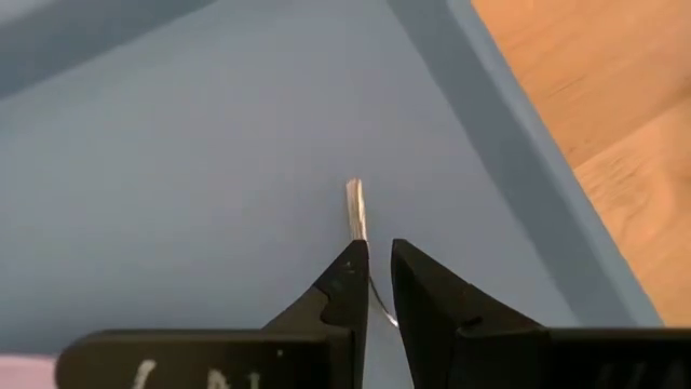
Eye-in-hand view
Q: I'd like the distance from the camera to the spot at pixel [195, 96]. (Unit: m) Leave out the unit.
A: 0.151
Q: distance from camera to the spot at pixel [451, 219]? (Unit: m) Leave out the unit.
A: 0.156
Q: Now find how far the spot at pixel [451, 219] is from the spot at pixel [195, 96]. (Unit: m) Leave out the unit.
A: 0.125
